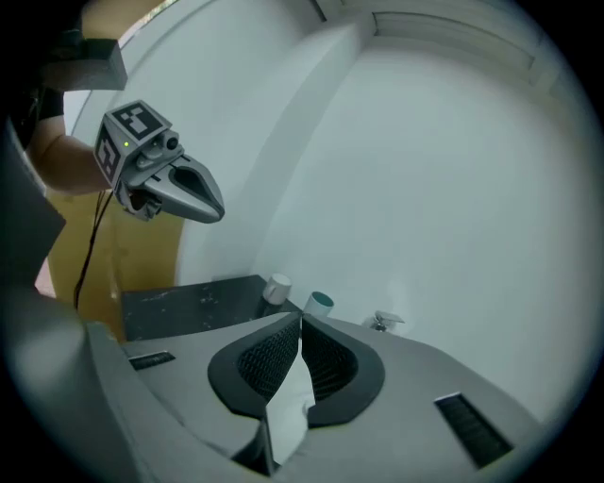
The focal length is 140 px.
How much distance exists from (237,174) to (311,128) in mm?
405

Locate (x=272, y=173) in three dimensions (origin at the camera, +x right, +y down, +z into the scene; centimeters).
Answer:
(-12.2, -27.0, 53.8)

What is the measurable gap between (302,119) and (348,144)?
228 millimetres

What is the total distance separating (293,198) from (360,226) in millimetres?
304

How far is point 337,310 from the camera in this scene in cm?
51.1

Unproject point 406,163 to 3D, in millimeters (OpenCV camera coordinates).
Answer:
(386, -284, 423)

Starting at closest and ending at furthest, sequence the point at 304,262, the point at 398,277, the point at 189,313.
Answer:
the point at 189,313
the point at 398,277
the point at 304,262

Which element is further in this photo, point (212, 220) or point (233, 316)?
point (233, 316)

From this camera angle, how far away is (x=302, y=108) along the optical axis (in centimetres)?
47.4

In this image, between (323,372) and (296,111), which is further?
(296,111)

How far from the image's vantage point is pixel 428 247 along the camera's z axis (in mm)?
386

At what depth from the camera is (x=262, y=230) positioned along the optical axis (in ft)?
2.10

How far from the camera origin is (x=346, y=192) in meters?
0.51

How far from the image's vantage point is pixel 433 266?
0.38m

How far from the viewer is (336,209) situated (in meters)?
0.53

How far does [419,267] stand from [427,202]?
0.745ft

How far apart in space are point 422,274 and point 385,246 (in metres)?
0.16

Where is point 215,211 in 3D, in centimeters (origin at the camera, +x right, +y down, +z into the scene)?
(-10.9, -3.6, 16.2)

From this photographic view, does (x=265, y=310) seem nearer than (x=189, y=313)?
No

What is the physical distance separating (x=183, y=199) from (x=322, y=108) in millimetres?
744

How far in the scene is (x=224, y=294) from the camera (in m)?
0.45

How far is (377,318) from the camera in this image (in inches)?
15.79

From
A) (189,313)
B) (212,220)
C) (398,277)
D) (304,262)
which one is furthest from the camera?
(304,262)
